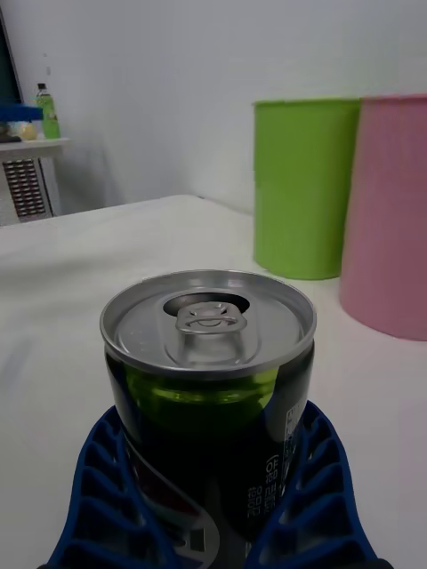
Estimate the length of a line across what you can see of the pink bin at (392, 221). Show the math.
Real size ~ 21.9 cm
Edges: (383, 97), (383, 332)
Apparent size = 332 - 97 = 235 px
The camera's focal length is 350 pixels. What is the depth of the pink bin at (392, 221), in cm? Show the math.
Distance from the camera = focal length * real size / apparent size = 350 * 21.9 / 235 = 32.6 cm
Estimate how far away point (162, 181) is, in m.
1.095
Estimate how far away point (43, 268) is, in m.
0.541
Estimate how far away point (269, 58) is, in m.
0.600
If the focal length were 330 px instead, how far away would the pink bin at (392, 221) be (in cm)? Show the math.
Distance from the camera = focal length * real size / apparent size = 330 * 21.9 / 235 = 30.8 cm
